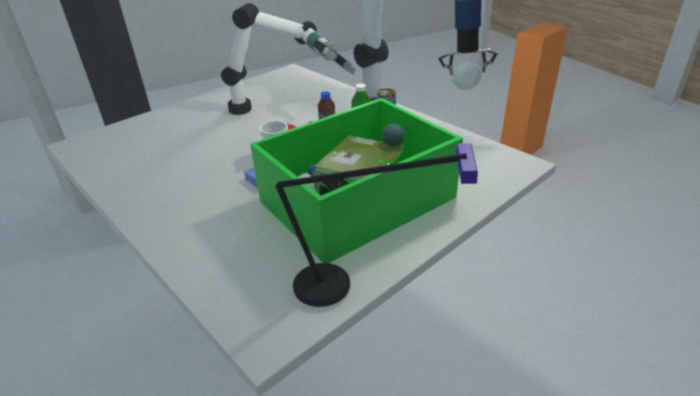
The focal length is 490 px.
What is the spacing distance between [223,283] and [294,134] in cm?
40.3

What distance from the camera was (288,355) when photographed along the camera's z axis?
86.1 cm

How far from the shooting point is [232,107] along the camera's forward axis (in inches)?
65.51

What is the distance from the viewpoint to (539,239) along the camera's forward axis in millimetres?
2439

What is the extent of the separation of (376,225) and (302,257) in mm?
180

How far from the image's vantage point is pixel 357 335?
199.6cm

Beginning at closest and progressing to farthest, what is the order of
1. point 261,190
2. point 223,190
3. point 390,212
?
point 390,212 → point 261,190 → point 223,190

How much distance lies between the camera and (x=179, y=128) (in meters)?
1.613

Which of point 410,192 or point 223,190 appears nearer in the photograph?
point 410,192

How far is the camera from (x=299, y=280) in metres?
0.989

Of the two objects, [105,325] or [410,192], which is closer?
[410,192]

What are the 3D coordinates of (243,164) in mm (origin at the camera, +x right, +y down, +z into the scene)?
(-308, -96, 1406)

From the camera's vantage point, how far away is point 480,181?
129.2 cm

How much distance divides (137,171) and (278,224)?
51.3 cm

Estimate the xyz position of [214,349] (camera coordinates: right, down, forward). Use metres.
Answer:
(-0.546, 0.609, 1.965)

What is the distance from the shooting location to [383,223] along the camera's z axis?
3.623ft

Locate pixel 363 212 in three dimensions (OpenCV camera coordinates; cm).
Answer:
(2.9, 3.1, 104.5)

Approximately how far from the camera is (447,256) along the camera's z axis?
2365mm

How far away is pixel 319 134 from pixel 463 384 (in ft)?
3.684

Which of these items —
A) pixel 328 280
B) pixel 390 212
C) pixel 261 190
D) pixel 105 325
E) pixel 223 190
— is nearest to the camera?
pixel 328 280

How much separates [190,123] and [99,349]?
1050 mm

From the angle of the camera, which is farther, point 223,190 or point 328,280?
point 223,190

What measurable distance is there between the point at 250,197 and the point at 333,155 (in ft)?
0.854
